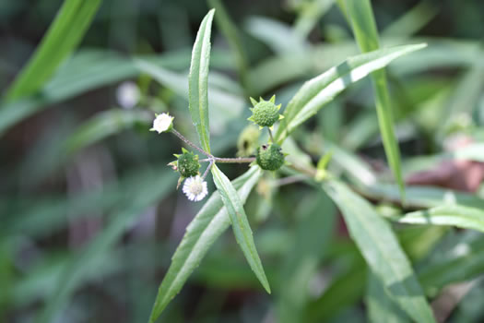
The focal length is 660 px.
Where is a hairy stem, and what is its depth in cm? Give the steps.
Pixel: (190, 143)
Opposite edges: (171, 130), (212, 157)
Size in the image = sqrt((212 - 171)**2 + (157 - 130)**2) = 49 px
Real size ~ 1.3 cm
Distance from the camera = focal length * real size / size in the image = 660 * 1.3 / 49 = 17.5 cm
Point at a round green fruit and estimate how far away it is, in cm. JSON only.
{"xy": [270, 157], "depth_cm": 18.2}
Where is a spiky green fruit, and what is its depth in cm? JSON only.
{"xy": [265, 112], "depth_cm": 17.9}
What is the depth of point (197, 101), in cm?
18.3
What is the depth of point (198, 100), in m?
0.183
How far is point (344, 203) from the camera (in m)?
0.210
